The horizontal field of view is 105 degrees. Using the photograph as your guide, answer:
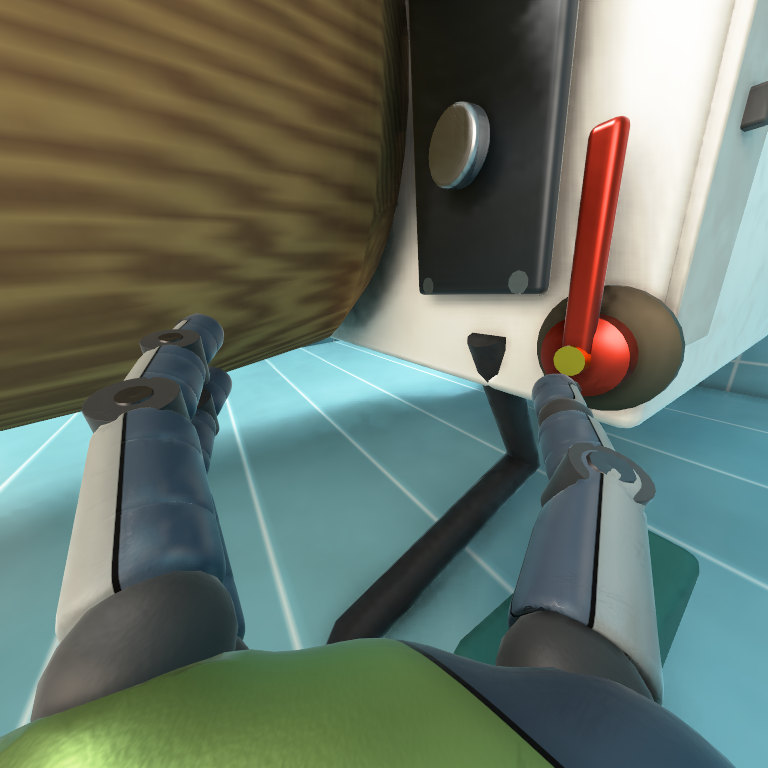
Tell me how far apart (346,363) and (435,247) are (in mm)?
1041

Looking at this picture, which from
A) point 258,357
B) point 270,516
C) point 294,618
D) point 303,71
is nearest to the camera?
point 303,71

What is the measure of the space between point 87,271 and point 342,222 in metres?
0.197

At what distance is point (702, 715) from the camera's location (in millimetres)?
229

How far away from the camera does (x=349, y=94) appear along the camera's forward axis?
8.97 inches

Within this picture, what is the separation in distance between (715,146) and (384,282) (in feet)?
1.082

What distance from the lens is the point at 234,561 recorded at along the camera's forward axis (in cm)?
39.4

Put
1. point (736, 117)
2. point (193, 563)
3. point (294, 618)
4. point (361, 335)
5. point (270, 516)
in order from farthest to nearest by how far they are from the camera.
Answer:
point (361, 335) > point (270, 516) > point (294, 618) > point (736, 117) > point (193, 563)

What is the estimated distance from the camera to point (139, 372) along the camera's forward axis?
75 millimetres

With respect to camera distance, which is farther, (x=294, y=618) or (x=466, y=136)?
(x=294, y=618)

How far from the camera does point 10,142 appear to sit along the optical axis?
0.483ft

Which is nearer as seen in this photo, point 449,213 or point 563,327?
point 563,327

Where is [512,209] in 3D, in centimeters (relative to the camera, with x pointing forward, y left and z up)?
(22.1, -9.7, 13.2)

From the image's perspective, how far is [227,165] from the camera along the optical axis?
203 millimetres

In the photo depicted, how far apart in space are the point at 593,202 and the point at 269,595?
1.545 feet

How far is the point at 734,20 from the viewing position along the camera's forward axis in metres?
0.137

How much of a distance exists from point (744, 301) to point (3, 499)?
1.159 metres

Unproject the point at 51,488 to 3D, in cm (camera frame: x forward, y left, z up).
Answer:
(58.7, 66.8, -21.0)

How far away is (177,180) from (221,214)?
3.0 centimetres

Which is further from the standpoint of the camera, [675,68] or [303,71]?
[303,71]

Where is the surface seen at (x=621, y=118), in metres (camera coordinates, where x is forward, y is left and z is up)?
(0.148, -0.120, 0.134)

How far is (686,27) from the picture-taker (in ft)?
0.479

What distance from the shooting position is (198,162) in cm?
19.3
